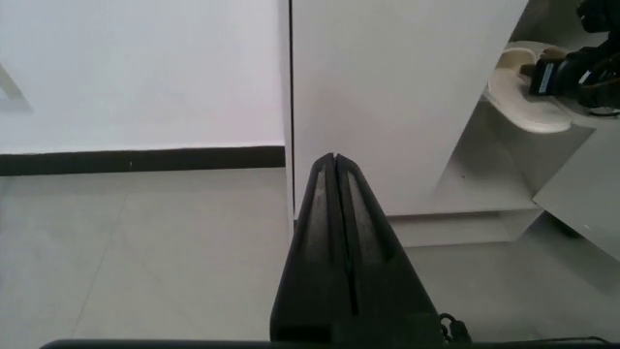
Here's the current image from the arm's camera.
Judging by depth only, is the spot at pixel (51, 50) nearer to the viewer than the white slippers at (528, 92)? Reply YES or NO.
NO
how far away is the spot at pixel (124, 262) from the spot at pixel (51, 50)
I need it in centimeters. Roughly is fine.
36 cm
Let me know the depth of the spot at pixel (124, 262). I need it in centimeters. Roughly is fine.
55 cm
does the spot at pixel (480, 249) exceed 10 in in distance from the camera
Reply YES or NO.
YES
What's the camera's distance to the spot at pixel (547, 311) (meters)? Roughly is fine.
0.52 m
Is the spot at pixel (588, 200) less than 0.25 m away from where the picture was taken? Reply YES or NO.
NO
